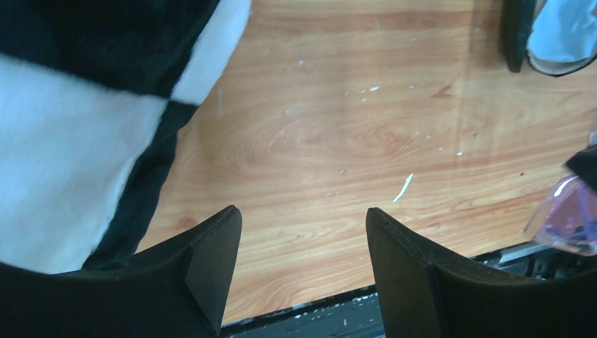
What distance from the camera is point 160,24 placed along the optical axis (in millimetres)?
116

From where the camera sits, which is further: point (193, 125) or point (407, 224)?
point (407, 224)

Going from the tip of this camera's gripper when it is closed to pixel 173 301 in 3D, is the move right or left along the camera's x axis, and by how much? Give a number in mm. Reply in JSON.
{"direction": "left", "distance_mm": 32}

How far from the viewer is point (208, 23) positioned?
0.139 meters

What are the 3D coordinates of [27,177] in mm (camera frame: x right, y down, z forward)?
(-88, 2, 95)

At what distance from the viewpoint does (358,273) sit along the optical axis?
0.327 meters

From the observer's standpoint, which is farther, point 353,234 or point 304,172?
point 353,234

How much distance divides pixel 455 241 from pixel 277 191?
227 mm

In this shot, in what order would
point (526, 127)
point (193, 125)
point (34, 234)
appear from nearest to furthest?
1. point (34, 234)
2. point (193, 125)
3. point (526, 127)

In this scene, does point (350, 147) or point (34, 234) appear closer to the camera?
point (34, 234)

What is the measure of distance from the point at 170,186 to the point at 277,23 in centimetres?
15.1

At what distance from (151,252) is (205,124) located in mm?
163

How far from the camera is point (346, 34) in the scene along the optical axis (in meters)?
0.247

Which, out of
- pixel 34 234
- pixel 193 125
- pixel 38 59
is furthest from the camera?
pixel 193 125

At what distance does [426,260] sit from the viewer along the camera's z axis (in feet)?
0.272

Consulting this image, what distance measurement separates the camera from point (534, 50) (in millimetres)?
287

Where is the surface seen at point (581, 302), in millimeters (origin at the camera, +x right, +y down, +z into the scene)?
(35, 16, 38)

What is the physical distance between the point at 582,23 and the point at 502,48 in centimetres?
6.5

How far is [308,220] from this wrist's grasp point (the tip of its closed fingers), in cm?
14.2

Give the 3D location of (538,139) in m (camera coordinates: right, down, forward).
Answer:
(0.270, -0.037, 0.346)

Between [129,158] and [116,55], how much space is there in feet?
0.187

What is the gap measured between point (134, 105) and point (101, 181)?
0.120 ft

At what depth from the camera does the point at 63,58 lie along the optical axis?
0.298ft

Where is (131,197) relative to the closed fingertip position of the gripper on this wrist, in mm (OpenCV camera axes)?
(-94, -5, 16)

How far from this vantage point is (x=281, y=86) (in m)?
0.244

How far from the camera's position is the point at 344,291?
0.328 m

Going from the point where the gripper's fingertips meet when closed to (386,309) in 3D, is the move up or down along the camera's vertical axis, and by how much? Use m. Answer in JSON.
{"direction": "down", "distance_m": 0.032}
